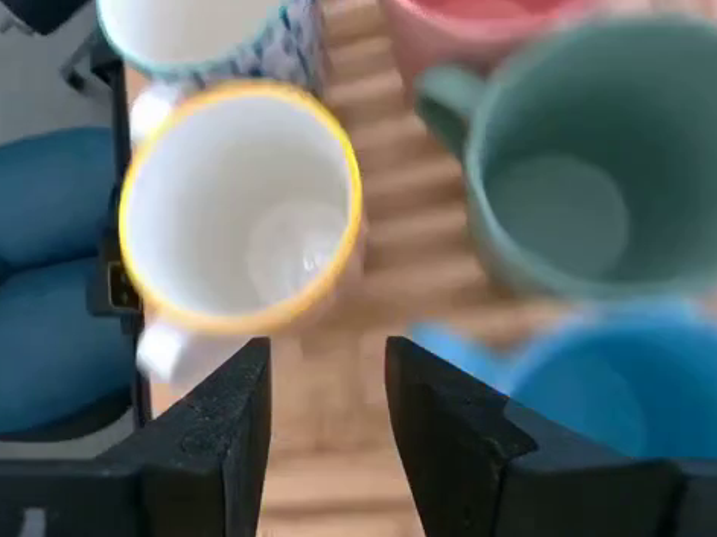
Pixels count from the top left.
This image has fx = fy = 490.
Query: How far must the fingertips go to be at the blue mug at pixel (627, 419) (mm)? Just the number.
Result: 166
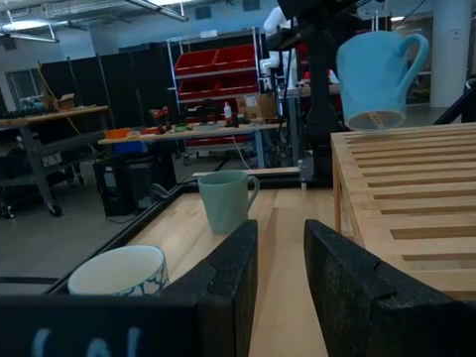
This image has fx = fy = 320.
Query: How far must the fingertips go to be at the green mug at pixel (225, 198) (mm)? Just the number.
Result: 445
